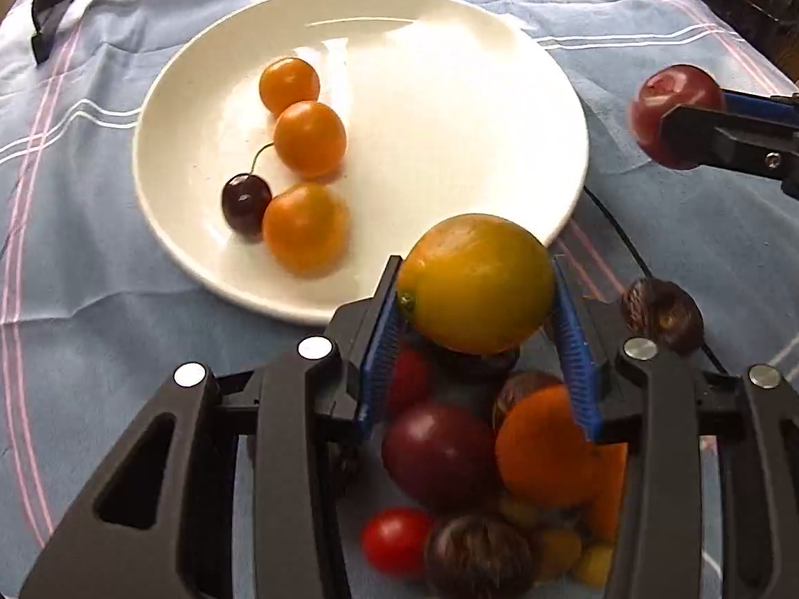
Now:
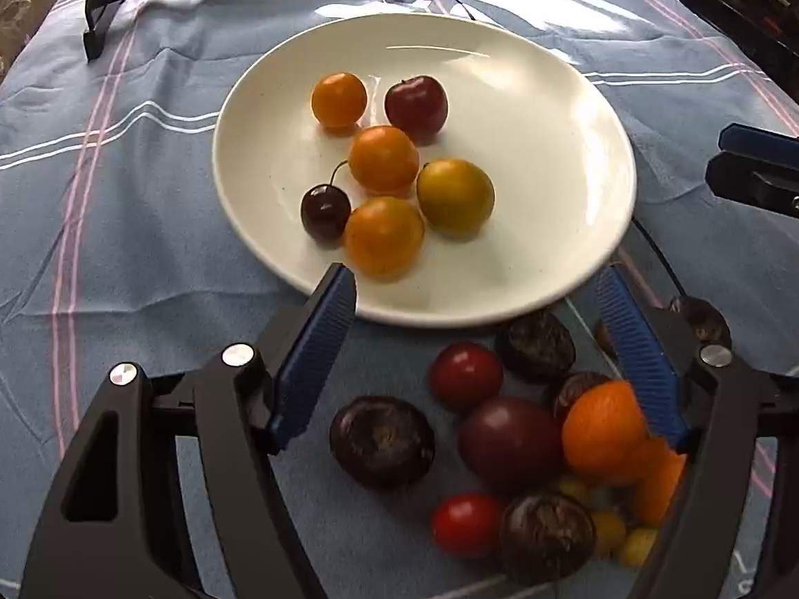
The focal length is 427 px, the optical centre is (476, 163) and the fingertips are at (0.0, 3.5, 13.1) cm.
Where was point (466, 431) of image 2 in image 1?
[388, 441]
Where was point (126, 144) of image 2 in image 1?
[63, 145]
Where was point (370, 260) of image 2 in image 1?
[290, 254]
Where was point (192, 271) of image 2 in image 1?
[118, 272]
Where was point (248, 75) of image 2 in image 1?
[174, 62]
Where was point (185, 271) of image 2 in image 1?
[111, 272]
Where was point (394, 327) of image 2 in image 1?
[315, 327]
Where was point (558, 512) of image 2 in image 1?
[490, 536]
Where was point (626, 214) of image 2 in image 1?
[578, 186]
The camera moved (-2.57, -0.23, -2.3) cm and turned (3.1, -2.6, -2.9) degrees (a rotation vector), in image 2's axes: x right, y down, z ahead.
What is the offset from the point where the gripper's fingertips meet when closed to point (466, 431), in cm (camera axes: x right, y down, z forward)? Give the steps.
Match in image 1: (388, 441)
Lens distortion: too large to triangulate
Depth: about 13.8 cm
Right of the camera: about -0.4 cm
Down from the camera: about 10.1 cm
Offset = (right, down, depth) - fingertips = (-0.4, 10.1, 13.8) - (0.0, 3.5, 13.1) = (-0.4, 6.6, 0.7) cm
Between the fingers? no
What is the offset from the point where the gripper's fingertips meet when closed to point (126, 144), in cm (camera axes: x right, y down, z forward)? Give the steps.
Match in image 1: (63, 145)
Lens distortion: too large to triangulate
Depth: about 21.4 cm
Right of the camera: about -23.5 cm
Down from the camera: about -1.3 cm
Offset = (right, down, depth) - fingertips = (-23.5, -1.3, 21.4) - (0.0, 3.5, 13.1) = (-23.5, -4.8, 8.3) cm
Between the fingers? no
